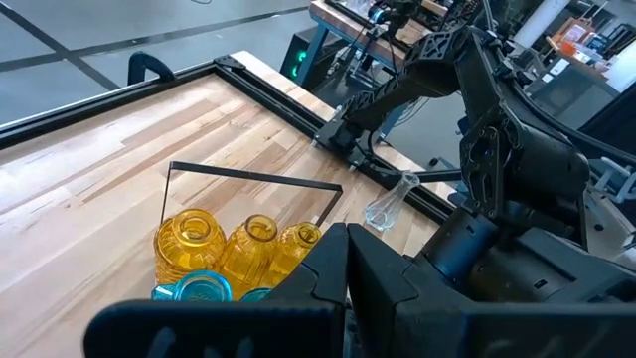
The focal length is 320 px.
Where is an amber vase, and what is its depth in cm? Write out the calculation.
Location: (189, 237)
Endpoints: (155, 255), (221, 231)
Size in pixels = sqrt((221 - 155)^2 + (255 - 231)^2) = 70 px
Actual size ≈ 6.8 cm
Depth = focal length * actual size / size in pixels = 320 * 6.8 / 70 = 31.1 cm
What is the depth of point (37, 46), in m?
1.86
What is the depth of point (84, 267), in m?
0.39
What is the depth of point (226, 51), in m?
2.76
